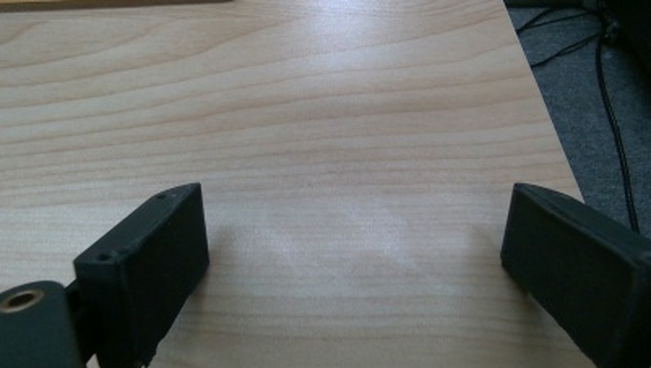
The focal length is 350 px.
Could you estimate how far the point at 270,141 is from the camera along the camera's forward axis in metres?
0.119

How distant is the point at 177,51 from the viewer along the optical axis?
138 millimetres

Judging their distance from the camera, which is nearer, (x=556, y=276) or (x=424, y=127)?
(x=556, y=276)

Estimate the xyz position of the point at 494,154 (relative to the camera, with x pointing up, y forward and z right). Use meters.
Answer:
(0.010, 0.116, 0.056)

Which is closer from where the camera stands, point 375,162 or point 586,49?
point 375,162

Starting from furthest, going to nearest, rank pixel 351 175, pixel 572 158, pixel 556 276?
1. pixel 572 158
2. pixel 351 175
3. pixel 556 276

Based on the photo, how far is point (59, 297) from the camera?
0.187ft

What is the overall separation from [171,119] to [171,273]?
69 millimetres

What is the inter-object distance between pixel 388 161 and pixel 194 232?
0.064m

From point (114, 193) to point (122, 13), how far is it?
0.287ft

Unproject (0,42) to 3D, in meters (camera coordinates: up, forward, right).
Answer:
(0.057, 0.141, -0.130)

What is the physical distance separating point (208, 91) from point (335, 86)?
0.152ft

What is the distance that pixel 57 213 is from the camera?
10.7 centimetres

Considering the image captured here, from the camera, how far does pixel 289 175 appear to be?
0.113 metres

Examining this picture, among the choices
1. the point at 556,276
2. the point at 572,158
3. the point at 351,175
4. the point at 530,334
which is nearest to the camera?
the point at 556,276

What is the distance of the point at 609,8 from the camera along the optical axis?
1.084m

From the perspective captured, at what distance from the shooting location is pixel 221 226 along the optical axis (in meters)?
0.105

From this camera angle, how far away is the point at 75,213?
0.351 ft

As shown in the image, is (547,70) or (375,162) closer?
(375,162)

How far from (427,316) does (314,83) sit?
8.7 cm

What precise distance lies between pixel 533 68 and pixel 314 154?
1.155 metres

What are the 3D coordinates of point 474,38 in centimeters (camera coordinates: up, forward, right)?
(5.9, 14.1, 6.1)

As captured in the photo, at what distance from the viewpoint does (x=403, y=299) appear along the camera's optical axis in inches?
3.75
